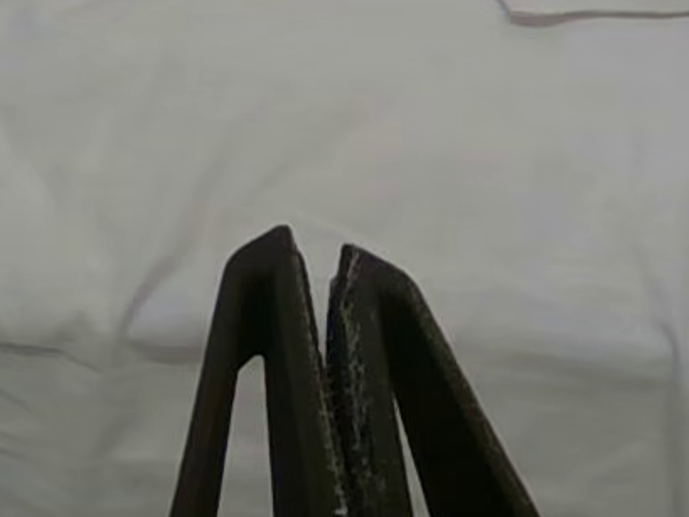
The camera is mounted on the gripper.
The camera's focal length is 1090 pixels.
Guess how far pixel column 248, row 155 is from the lens. -> 12.5 inches.
distance from camera to pixel column 42, row 155? -> 12.6 inches.
What's the depth to pixel column 245, row 213? -> 12.2 inches.
Length of the straight line joining pixel column 105, row 391 and pixel column 447, row 182? -> 4.5 inches.
Where along the depth axis is pixel column 366, row 135, counting from the camera? -> 12.6 inches.
Please tell me the depth of pixel column 578, row 357 as seen from the camera. -> 11.8 inches.
How far into the scene is pixel column 447, row 182, counting from the camera? -> 12.4 inches.
